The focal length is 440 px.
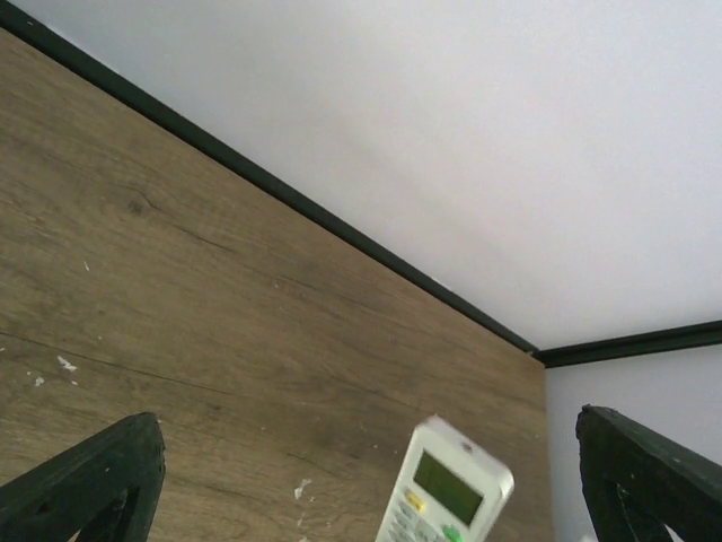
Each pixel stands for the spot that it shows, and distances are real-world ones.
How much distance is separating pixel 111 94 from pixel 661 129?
0.518m

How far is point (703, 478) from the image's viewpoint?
6.4 centimetres

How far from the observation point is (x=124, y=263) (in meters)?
0.372

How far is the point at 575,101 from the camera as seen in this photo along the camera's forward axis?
1.278 ft

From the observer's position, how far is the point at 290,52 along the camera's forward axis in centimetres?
38.7

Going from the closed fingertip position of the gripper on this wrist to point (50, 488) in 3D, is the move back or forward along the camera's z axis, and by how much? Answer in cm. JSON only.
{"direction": "back", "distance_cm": 3.1}

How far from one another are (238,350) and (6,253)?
195mm

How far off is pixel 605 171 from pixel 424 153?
187mm

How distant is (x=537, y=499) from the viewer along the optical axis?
0.690 metres

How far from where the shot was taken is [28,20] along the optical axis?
0.382m

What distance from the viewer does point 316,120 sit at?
0.450 meters

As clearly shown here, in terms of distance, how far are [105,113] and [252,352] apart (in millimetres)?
257

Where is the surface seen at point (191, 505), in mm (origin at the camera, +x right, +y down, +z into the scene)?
(-141, 186, 354)

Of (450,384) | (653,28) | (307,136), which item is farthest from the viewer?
(450,384)

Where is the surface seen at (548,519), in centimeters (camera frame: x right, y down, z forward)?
(29.2, 38.9, 69.6)

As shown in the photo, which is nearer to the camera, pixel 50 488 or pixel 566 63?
pixel 50 488

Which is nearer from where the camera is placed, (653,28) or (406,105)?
(653,28)

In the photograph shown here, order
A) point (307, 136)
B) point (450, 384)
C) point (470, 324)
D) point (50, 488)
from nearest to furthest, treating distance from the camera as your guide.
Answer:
point (50, 488) < point (307, 136) < point (450, 384) < point (470, 324)

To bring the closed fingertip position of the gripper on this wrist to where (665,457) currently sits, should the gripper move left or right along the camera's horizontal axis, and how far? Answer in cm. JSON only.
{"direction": "right", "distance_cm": 4.7}

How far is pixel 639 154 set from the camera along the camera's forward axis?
42.9 centimetres

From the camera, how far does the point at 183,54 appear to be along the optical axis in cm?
40.4

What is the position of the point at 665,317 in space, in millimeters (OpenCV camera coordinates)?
(480, 69, 700)

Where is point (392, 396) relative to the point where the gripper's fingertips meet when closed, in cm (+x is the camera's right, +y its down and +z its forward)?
(3.2, 11.4, 44.5)

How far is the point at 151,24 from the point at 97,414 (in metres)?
0.329

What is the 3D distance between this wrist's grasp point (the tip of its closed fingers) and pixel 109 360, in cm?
32.1

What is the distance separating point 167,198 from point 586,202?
1.460 ft

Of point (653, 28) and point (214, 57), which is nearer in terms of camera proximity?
point (653, 28)
